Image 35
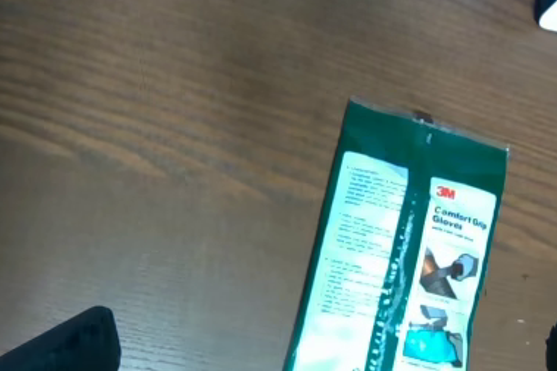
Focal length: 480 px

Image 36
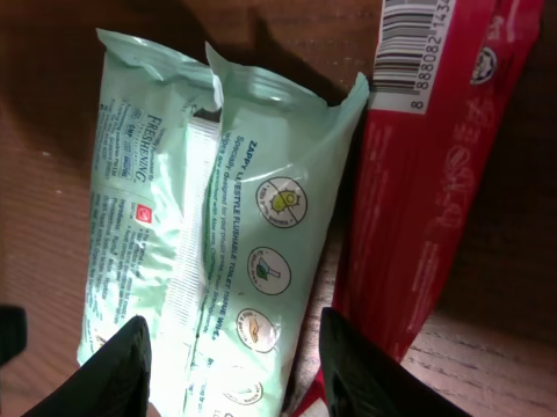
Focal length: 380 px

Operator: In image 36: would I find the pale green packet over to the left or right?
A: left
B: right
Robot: A
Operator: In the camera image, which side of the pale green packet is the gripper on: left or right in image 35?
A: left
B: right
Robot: A
